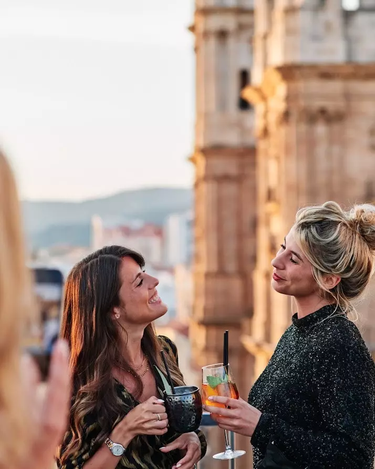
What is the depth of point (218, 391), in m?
4.566
